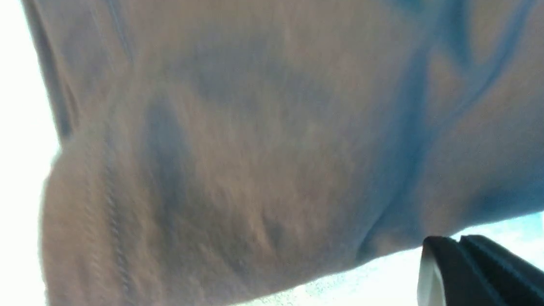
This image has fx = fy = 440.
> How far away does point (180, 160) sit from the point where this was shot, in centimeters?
14.7 cm
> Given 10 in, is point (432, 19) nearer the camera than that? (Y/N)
Y
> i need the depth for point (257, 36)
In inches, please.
5.5 in
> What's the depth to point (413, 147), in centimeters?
14.3 cm
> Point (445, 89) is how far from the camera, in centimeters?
14.0 cm
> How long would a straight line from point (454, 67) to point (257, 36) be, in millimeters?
64 mm
